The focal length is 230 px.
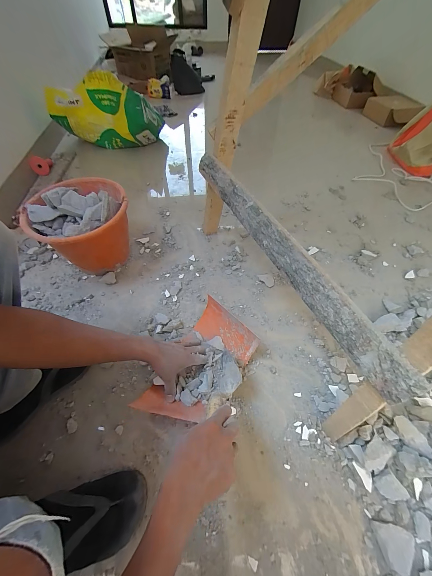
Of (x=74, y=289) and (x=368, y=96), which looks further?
(x=368, y=96)

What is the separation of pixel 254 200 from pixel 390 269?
0.598m

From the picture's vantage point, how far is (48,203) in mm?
609

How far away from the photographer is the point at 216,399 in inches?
16.45

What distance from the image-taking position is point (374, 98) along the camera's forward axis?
5.207ft

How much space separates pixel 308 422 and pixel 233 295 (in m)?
0.376

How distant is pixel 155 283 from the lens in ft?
2.445

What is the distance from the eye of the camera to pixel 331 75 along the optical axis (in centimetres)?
167.5

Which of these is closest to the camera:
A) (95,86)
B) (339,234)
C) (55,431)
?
(55,431)

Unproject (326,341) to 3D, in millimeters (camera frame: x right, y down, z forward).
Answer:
(301, 147, 625)

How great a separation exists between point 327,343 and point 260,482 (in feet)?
1.173

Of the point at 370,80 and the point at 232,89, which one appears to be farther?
the point at 370,80

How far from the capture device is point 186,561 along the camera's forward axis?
1.271ft

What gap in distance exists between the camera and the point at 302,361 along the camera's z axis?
0.597 metres

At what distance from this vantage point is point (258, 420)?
0.518 m

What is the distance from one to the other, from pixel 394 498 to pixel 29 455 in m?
0.714

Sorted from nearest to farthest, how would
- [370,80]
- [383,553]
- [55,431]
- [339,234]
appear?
[383,553] → [55,431] → [339,234] → [370,80]

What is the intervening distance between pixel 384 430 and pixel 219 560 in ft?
1.283

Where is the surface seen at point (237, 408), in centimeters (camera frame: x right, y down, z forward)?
(5.0, 27.8, 52.8)

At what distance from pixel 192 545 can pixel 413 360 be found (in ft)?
1.552

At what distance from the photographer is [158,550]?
250mm

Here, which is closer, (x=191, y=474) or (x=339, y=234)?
(x=191, y=474)

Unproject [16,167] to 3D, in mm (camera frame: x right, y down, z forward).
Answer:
(-924, -557, 1063)
